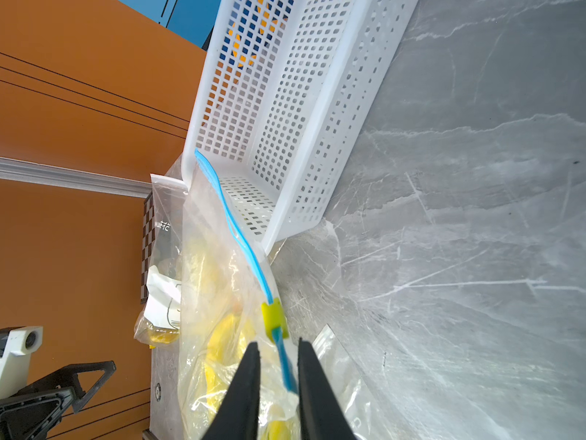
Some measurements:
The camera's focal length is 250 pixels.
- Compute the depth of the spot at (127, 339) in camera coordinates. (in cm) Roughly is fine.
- About 75 centimeters.
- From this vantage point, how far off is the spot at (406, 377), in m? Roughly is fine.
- About 0.23 meters.
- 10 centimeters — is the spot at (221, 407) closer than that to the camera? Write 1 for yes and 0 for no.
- 1
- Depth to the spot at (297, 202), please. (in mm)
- About 236 millimeters.
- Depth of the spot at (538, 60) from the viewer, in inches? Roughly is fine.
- About 7 inches.
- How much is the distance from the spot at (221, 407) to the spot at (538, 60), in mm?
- About 272 millimeters.
